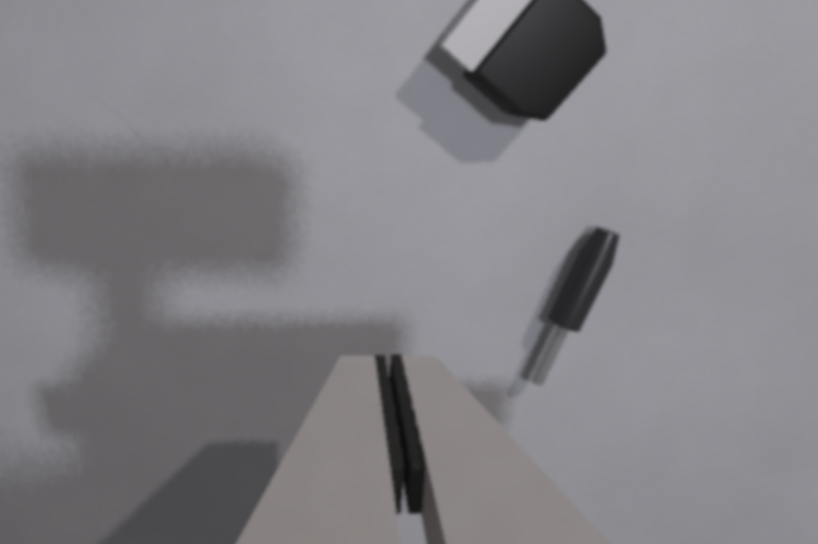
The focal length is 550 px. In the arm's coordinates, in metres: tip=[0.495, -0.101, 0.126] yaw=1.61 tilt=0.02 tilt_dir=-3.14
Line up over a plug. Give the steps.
Plug: at (576, 297)
Spot straight below the gripper: (373, 297)
Error right in the picture ≈ 0.048 m
Error up in the picture ≈ 0.003 m
Picture right, in the arm's axes = (cos(yaw), sin(yaw)) = (cos(1.61), sin(1.61)) = (-0.039, 0.999)
Picture up, in the arm's axes = (-sin(yaw), cos(yaw)) = (-0.999, -0.039)
Move = error right × picture right + error up × picture up = 0.048 × (-0.039, 0.999) + 0.003 × (-0.999, -0.039) = (-0.005, 0.048) m
Target = tip + move = (0.495, -0.101) + (-0.005, 0.048) = (0.490, -0.053) m
Length of the move = √((-0.005)² + 0.048²) = 0.048 m
Already lined up (within 0.02 m)? 0.048 ≥ 0.02, so no
